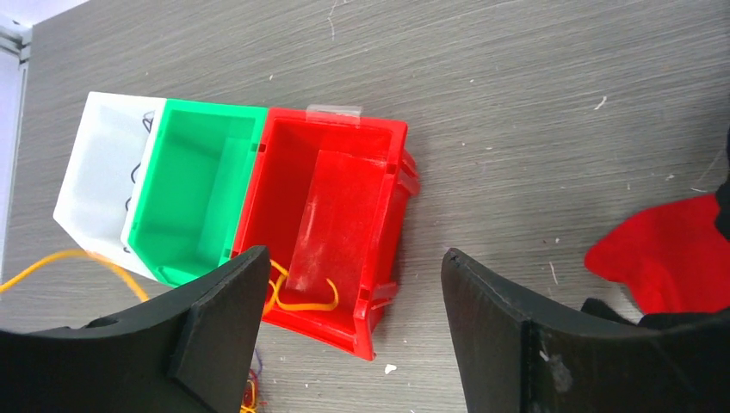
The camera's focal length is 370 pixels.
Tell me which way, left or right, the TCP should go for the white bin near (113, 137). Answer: left
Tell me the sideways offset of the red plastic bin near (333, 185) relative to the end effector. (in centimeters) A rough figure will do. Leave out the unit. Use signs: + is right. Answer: -2
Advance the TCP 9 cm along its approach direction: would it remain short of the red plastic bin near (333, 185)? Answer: Yes
